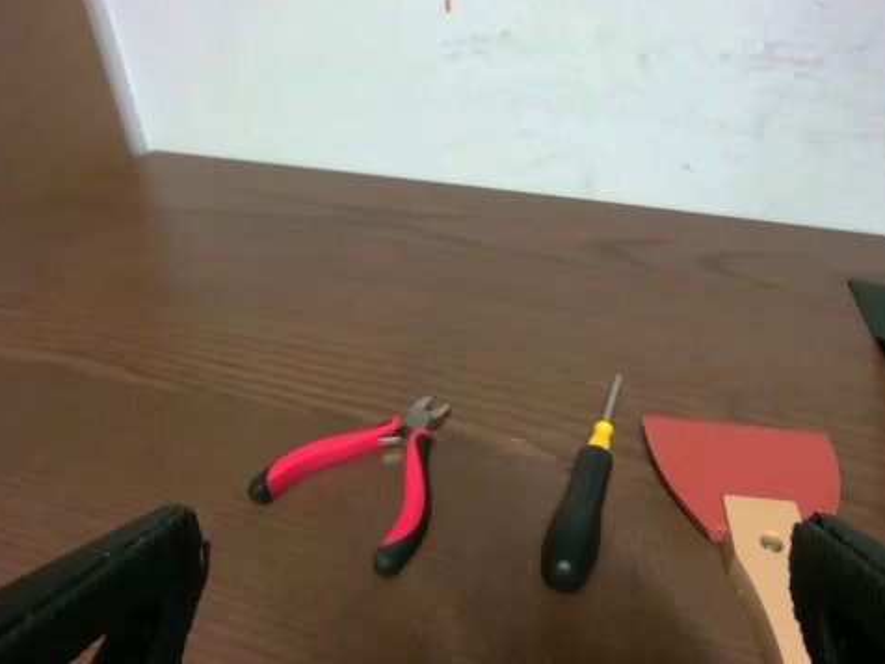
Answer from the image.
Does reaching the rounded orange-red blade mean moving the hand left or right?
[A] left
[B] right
[B] right
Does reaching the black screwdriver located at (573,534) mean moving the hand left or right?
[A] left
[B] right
[B] right
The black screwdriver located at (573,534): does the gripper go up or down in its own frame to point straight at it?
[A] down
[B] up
[A] down
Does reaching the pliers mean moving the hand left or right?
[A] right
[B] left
[B] left
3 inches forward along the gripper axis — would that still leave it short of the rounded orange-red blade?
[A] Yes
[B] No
[A] Yes
